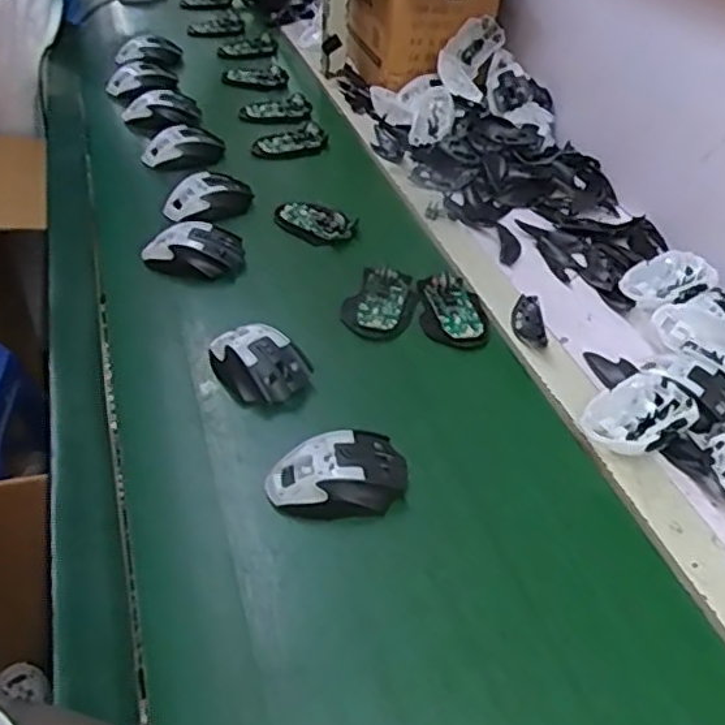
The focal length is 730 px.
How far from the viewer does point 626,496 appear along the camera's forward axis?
2.085ft

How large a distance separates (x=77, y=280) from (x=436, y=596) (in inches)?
20.79

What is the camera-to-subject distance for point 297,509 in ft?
1.968

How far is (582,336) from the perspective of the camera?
79.6 cm

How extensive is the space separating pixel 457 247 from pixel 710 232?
0.311 metres

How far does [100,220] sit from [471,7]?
2.247 ft

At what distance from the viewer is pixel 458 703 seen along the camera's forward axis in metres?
0.488

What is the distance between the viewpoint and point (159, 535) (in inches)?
23.54

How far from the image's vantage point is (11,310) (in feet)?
3.978

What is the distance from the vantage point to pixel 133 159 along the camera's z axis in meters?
1.098

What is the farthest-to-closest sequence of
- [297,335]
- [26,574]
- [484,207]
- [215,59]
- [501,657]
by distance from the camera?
[215,59]
[484,207]
[26,574]
[297,335]
[501,657]

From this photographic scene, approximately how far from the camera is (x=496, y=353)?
0.772 m

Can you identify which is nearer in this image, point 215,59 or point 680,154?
point 680,154

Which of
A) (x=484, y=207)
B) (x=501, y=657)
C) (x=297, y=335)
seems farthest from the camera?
(x=484, y=207)

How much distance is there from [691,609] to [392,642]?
0.233 metres

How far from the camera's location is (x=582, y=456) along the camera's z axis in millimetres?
671

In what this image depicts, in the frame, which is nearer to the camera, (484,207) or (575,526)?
(575,526)

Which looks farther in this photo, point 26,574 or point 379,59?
point 379,59

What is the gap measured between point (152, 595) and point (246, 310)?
332mm

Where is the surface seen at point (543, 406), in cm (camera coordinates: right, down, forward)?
(17.9, 4.4, 71.8)

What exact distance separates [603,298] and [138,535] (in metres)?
0.568

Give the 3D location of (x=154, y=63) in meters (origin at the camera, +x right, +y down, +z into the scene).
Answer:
(-0.362, -0.522, 1.272)

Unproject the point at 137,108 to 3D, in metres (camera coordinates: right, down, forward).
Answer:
(-0.354, -0.400, 1.151)
